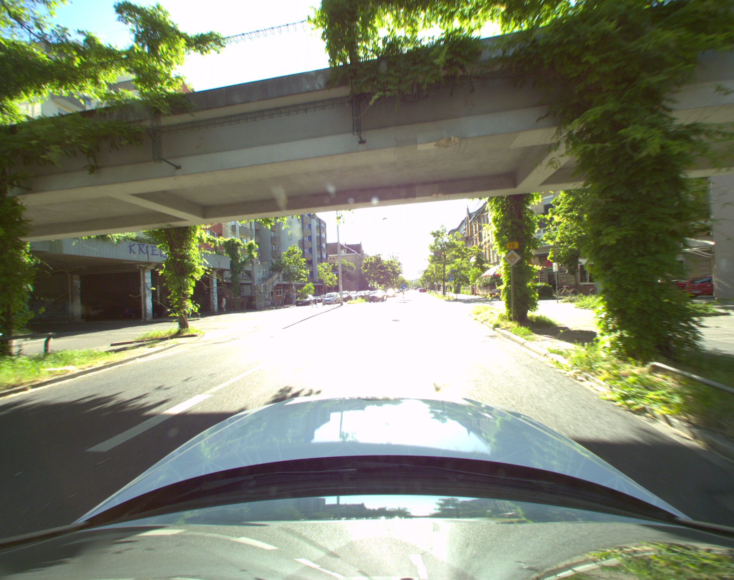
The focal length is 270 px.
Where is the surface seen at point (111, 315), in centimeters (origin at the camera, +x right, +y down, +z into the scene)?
(-2864, 290, 3023)

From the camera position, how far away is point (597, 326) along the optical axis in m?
5.04

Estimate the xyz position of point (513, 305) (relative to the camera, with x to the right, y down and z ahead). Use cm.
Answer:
(520, 61, 1009)

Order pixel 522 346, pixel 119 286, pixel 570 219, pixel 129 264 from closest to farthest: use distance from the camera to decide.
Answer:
pixel 570 219, pixel 522 346, pixel 129 264, pixel 119 286

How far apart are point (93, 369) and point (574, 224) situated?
10654mm

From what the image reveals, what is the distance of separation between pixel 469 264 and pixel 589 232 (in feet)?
180

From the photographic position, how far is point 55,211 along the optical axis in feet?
34.8

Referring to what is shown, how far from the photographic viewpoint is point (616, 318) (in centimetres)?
471

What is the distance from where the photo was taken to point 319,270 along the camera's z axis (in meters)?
63.4

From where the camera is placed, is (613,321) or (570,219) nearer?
(613,321)

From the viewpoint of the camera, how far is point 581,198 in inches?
198

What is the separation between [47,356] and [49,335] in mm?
998

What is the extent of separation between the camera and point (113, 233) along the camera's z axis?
40.6 feet

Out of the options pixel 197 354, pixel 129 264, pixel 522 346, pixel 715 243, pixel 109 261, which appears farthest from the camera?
pixel 129 264

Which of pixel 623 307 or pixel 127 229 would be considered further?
pixel 127 229

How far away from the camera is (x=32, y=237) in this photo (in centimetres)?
747

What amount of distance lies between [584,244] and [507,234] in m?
5.18

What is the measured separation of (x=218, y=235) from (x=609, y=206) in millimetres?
49993

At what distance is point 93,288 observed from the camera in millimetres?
33369

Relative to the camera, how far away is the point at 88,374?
20.2 ft

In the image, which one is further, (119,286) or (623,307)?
(119,286)

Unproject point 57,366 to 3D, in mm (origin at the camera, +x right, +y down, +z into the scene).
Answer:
(-7144, 1742, 6233)

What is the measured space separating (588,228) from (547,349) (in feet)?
8.38
